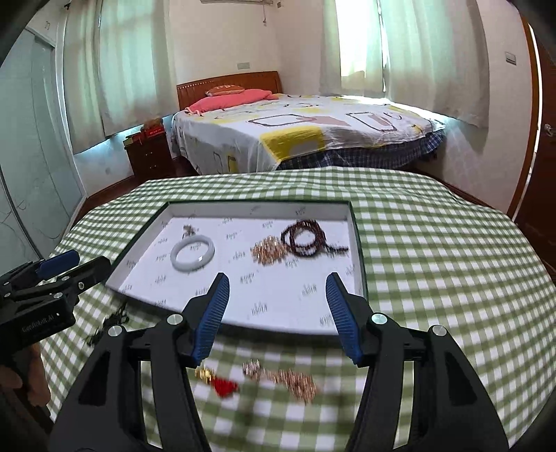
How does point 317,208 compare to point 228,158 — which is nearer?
point 317,208

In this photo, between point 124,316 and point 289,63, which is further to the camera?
point 289,63

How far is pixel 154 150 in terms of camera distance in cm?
180.9

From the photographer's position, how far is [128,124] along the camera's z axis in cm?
172.0

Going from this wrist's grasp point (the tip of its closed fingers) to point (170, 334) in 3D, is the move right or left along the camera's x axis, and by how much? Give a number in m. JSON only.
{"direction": "left", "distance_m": 0.041}

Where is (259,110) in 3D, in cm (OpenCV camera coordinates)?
(-11.5, -70.7, 119.2)

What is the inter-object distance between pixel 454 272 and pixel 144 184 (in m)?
0.852

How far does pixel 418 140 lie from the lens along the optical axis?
993 millimetres

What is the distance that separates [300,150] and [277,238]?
0.411 meters

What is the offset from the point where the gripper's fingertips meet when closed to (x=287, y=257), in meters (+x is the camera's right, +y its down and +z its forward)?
(0.011, 0.007, 0.152)

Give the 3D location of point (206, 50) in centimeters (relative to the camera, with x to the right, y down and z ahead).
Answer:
(-87.0, -209.9, 183.5)

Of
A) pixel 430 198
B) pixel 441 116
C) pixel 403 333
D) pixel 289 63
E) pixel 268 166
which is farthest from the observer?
pixel 289 63

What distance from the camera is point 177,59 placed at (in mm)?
1723

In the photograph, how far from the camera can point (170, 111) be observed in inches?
75.50

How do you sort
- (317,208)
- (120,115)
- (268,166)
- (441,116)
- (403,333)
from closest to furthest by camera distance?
1. (403,333)
2. (317,208)
3. (268,166)
4. (441,116)
5. (120,115)

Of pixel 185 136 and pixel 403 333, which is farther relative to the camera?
pixel 185 136

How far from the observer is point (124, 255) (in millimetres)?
267

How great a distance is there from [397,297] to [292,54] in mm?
2879

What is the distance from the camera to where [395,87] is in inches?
48.60

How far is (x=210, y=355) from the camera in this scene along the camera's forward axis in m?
0.178

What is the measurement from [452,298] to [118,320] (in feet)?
1.399

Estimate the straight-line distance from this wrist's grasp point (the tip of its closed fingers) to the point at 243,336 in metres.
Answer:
0.108

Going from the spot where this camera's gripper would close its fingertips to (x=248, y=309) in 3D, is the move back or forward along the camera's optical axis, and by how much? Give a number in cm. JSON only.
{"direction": "forward", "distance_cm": 9.3}

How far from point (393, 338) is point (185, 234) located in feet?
1.130

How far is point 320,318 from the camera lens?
0.205 meters

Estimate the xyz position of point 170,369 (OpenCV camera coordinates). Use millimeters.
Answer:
(-33, 45, 49)

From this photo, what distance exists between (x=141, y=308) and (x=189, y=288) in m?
0.075
